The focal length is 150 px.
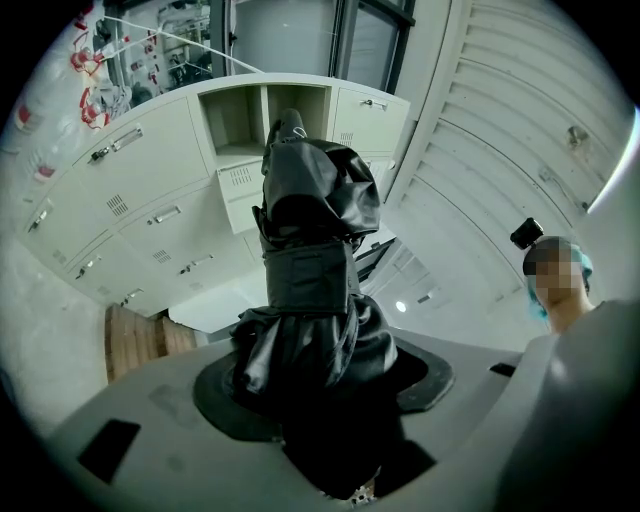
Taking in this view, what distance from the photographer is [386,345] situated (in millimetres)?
73

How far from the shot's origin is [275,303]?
0.311 feet

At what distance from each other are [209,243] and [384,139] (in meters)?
0.985

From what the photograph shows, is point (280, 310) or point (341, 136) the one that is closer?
point (280, 310)

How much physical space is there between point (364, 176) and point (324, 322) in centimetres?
10.1

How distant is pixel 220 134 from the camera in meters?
0.558

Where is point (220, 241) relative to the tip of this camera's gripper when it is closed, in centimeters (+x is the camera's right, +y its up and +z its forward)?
(-45.3, 11.1, 48.0)

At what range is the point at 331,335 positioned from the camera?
2.94 inches

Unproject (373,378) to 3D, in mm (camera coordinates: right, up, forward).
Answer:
(28, -66, 65)

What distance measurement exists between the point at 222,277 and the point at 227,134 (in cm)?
76.8

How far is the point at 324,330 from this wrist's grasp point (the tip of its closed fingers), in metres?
0.036

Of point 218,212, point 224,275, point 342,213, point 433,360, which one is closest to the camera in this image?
point 433,360

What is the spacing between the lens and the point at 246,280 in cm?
88.3

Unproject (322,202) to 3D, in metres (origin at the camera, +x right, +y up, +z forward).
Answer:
(0.000, 0.033, 0.092)

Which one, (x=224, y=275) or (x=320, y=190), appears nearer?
(x=320, y=190)

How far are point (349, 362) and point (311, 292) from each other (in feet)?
0.148

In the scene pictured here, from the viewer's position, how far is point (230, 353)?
2.58 inches

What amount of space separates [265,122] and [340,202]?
0.577 meters

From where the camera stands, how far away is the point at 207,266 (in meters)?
0.636

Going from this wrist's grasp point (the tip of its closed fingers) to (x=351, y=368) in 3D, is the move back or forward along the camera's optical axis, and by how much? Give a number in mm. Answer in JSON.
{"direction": "back", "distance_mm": 42}

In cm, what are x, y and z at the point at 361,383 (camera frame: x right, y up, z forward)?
(2.1, -6.8, 6.4)

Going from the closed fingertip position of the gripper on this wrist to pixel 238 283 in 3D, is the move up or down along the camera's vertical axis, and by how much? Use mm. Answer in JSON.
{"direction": "down", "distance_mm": 127}

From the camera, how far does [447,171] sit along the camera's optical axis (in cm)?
130.5

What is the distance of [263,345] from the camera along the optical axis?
0.073 m

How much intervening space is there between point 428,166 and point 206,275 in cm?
238.1

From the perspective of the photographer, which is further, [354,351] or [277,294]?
[277,294]

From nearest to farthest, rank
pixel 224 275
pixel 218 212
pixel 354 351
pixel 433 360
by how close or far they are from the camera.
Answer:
pixel 433 360, pixel 354 351, pixel 218 212, pixel 224 275
